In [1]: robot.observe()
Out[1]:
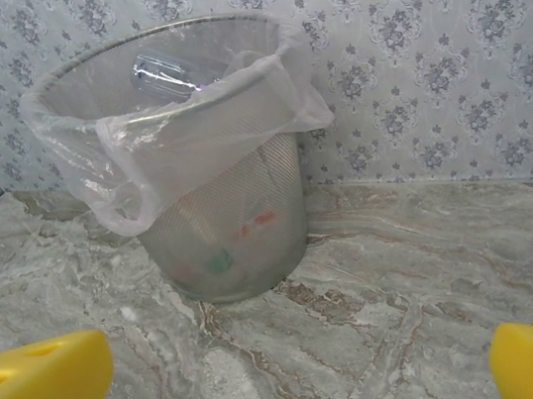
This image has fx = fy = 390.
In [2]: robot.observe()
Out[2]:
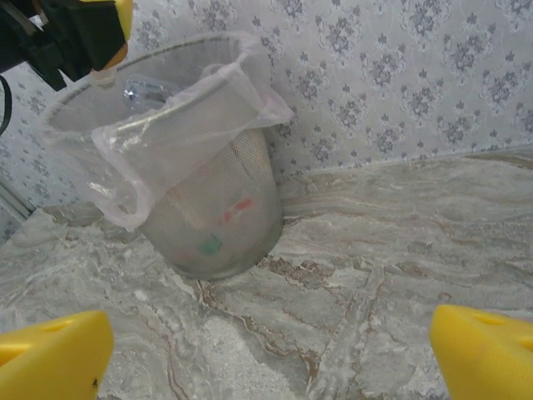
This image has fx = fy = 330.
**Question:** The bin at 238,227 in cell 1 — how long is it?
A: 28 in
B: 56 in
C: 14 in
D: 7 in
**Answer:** C: 14 in

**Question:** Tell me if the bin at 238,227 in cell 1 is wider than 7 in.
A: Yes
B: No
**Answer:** A: Yes

